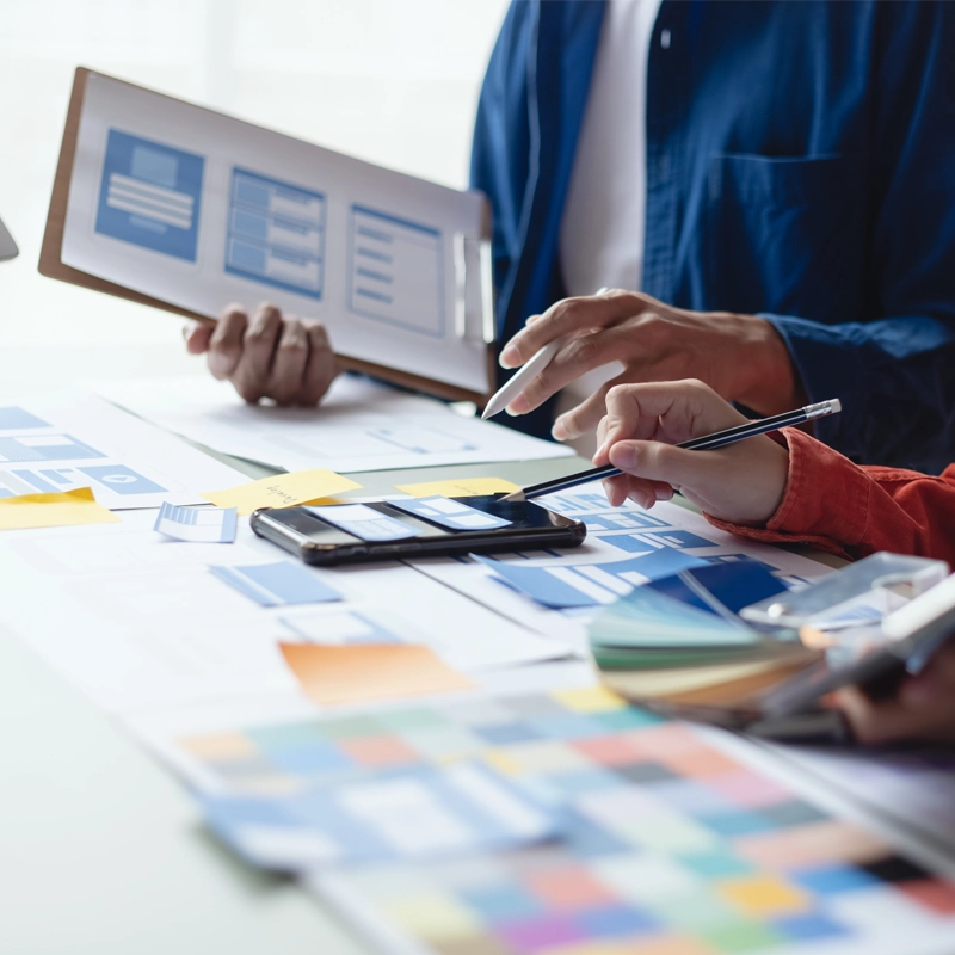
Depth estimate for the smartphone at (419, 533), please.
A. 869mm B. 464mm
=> A. 869mm
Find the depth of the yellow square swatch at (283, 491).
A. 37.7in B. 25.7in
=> A. 37.7in
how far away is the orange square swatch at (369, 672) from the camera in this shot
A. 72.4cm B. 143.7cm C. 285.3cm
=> A. 72.4cm
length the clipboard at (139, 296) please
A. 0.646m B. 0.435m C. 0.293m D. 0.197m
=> C. 0.293m
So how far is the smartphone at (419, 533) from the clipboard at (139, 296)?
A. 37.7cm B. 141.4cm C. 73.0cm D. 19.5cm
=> A. 37.7cm
